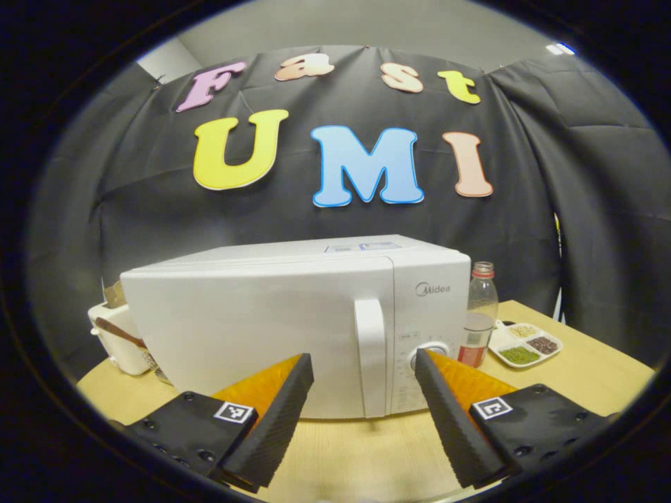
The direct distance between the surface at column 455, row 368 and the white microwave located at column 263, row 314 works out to 0.164m.
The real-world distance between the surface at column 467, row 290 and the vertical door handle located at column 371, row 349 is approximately 0.110m.
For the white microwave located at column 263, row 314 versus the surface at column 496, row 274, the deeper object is the surface at column 496, row 274.
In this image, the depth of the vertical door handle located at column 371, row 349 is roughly 0.170m.
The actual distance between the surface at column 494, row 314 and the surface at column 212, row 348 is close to 0.375m.
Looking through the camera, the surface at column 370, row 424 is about 0.224m away.
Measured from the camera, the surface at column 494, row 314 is 0.253m away.
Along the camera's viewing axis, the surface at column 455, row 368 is 0.099m out.
